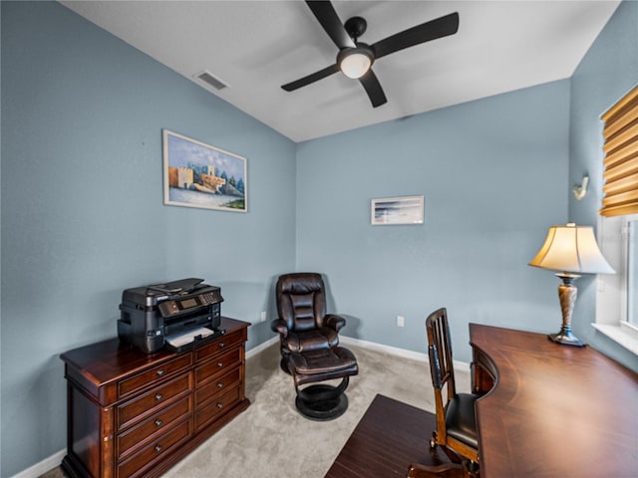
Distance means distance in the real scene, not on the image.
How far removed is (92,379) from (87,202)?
1.13 meters

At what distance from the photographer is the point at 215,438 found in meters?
1.78

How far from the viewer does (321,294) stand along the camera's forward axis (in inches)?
119

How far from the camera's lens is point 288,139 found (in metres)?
3.65

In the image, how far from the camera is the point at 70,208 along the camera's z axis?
1620mm

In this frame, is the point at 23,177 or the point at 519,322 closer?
the point at 23,177

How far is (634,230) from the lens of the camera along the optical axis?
1.53 meters

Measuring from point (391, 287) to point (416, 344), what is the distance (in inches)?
27.8

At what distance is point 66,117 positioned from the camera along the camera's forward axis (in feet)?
5.27

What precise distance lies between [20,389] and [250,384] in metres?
1.54

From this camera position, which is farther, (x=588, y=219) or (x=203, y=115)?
(x=203, y=115)

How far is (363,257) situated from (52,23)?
128 inches

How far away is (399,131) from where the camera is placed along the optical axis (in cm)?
306

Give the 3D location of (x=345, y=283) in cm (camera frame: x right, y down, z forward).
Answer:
(36, 61, 341)

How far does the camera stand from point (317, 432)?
6.07 feet

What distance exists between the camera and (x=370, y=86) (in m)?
1.93

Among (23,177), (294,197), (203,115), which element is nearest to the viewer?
(23,177)

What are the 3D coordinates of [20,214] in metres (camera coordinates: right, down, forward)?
(-1.73, -0.14, 1.44)

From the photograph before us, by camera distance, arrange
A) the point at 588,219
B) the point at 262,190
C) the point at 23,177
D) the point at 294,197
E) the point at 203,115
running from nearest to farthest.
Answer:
the point at 23,177
the point at 588,219
the point at 203,115
the point at 262,190
the point at 294,197

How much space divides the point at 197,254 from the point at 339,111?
224 centimetres

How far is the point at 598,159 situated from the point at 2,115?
12.3ft

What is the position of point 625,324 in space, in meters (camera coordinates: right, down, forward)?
(1.87, 0.52, 1.51)

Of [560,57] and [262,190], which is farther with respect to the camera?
[262,190]
